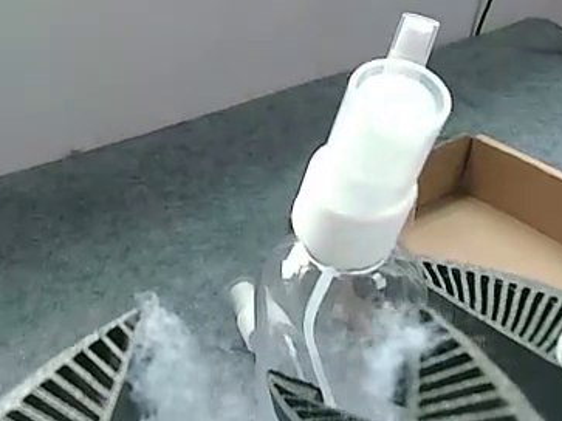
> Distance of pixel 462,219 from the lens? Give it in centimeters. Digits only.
44.8
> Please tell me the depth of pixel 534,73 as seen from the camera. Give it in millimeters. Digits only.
618
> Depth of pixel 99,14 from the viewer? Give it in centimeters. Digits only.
46.3
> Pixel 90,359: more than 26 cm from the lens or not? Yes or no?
No.
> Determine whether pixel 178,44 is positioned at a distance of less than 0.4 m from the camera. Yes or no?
No.
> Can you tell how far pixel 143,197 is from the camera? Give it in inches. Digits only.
18.2
